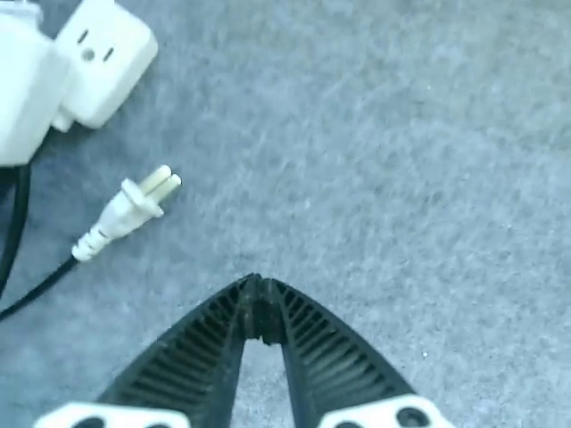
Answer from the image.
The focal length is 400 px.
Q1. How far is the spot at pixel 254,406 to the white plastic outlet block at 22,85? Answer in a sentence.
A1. As the crow flies, the spot at pixel 254,406 to the white plastic outlet block at 22,85 is 164 millimetres.

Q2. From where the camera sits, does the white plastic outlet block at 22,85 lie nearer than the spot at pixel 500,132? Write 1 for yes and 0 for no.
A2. 1

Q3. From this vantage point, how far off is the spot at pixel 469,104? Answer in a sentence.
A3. The camera sees the spot at pixel 469,104 at a depth of 203 millimetres.

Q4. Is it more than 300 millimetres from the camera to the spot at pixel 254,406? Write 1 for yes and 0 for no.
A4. 0

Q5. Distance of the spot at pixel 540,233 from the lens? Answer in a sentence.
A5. The distance between the lens and the spot at pixel 540,233 is 208 millimetres.

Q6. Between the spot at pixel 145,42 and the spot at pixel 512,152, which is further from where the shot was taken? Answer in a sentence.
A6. Of the spot at pixel 512,152 and the spot at pixel 145,42, the camera is farther from the spot at pixel 512,152.

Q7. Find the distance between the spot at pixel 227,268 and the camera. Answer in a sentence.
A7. The distance from the camera to the spot at pixel 227,268 is 190 millimetres.

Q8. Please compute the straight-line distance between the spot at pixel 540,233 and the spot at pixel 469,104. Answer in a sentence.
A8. In the real scene, the spot at pixel 540,233 and the spot at pixel 469,104 are separated by 76 millimetres, point to point.

